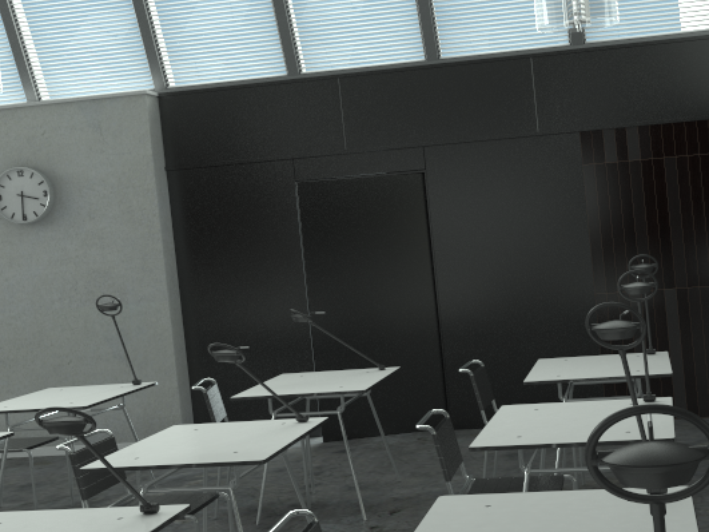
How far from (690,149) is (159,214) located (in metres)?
3.68

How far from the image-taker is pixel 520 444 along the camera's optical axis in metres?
4.01

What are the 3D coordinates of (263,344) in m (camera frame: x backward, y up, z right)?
(-8.50, -0.56, -0.64)

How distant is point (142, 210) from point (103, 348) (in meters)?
1.03

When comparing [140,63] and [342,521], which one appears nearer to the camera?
[342,521]

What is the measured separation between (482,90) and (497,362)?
1.87 m

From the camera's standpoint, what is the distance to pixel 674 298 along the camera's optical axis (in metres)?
7.79

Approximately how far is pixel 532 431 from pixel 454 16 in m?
4.41

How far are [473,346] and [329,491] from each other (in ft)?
6.34

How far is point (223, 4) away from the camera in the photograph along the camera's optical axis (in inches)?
327

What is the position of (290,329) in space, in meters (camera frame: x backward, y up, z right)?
(-8.45, -0.45, -0.45)

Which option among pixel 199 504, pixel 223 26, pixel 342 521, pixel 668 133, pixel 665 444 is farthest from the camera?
pixel 223 26

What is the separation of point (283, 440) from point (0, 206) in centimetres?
477

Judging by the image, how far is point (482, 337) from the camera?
813 cm

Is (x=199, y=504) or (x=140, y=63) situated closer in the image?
(x=199, y=504)

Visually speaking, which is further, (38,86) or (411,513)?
(38,86)

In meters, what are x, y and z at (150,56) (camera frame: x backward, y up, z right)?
(-8.50, 1.48, -1.44)

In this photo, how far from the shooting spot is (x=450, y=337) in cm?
818

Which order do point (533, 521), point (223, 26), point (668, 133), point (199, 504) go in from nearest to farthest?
point (533, 521) → point (199, 504) → point (668, 133) → point (223, 26)

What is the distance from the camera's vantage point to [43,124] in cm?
858

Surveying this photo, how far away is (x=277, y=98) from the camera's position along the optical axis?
330 inches

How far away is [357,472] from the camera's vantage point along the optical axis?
7.07 metres

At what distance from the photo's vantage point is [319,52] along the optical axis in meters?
8.26
